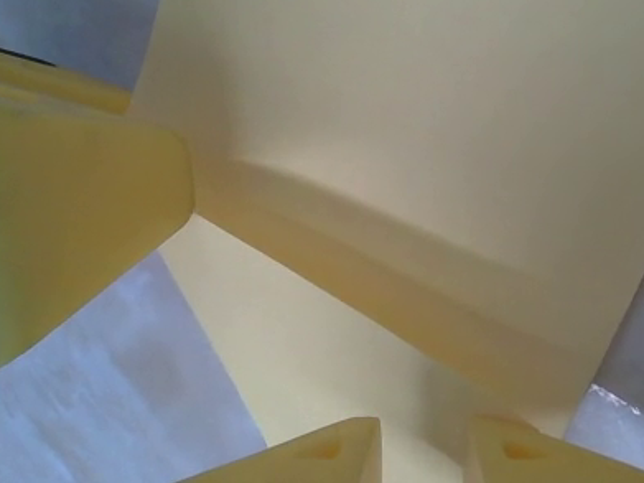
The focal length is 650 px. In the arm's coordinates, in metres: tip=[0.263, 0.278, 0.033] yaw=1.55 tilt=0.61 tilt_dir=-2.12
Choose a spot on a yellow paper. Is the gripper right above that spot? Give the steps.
Yellow paper: pixel (458, 27)
Going straight down, the gripper lands at: (492, 387)
Error right in the picture ≈ -0.006 m
Error up in the picture ≈ 0.061 m
Picture right, in the arm's axes = (cos(yaw), sin(yaw)) = (cos(1.55), sin(1.55)) = (0.021, 1.000)
Picture up, in the arm's axes = (-sin(yaw), cos(yaw)) = (-1.000, 0.021)
Move = error right × picture right + error up × picture up = -0.006 × (0.021, 1.000) + 0.061 × (-1.000, 0.021) = (-0.061, -0.005) m
Target = tip + move = (0.263, 0.278) + (-0.061, -0.005) = (0.202, 0.273) m
Distance to move = √((-0.061)² + (-0.005)²) = 0.061 m
Lined up (within 0.02 m)? 0.061 ≥ 0.02, so no
